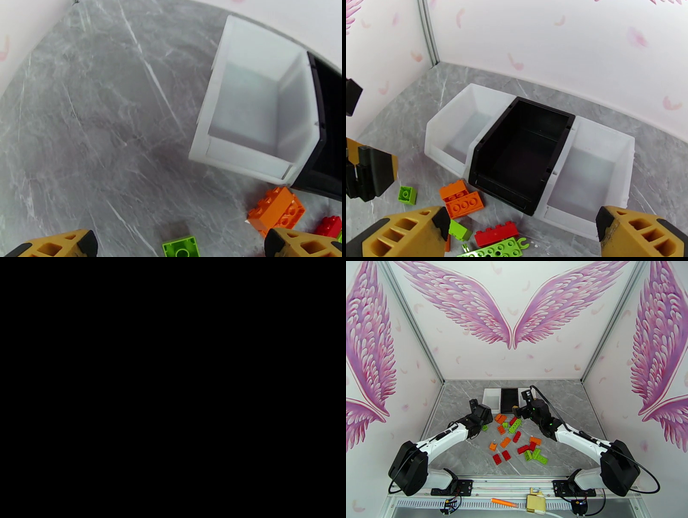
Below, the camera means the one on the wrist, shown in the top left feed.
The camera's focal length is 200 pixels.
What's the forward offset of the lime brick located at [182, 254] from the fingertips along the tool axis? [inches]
1.8 inches

